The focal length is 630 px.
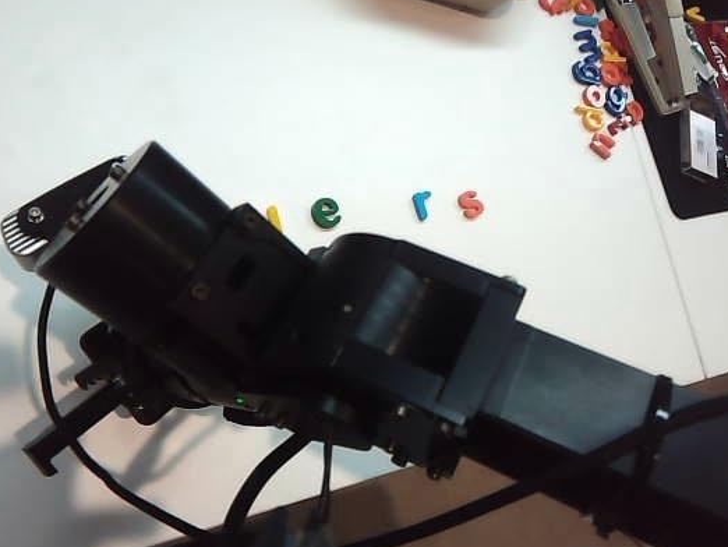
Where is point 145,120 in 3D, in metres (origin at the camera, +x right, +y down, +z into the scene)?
(-0.155, -0.109, 0.451)

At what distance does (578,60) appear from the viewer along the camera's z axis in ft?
2.134

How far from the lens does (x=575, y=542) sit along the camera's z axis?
55.89 inches

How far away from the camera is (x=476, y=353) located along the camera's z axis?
0.583 ft

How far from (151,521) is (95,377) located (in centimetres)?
12.9

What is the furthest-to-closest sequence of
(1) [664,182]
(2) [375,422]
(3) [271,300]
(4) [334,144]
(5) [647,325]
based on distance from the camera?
1. (1) [664,182]
2. (5) [647,325]
3. (4) [334,144]
4. (3) [271,300]
5. (2) [375,422]

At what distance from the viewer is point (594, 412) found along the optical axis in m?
0.177

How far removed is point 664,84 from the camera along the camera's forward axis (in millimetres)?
671

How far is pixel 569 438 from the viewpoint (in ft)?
0.568

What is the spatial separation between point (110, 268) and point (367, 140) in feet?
1.147

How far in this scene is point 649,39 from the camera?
2.222 ft

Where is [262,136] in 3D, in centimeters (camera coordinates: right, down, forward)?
(-7.8, -10.5, 48.6)

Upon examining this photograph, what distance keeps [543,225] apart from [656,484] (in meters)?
0.433

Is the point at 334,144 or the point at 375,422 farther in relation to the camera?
the point at 334,144

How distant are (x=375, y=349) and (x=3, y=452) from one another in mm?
298

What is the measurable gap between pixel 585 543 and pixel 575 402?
4.729ft

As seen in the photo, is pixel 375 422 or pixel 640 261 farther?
pixel 640 261

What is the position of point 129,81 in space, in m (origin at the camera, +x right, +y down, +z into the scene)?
(-0.167, -0.137, 0.452)

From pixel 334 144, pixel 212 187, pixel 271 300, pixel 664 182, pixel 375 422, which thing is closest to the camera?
pixel 375 422

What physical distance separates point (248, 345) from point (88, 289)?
0.055 m

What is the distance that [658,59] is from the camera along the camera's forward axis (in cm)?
67.1

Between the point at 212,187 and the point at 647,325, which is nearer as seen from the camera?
the point at 212,187

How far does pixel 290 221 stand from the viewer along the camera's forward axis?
0.478 metres
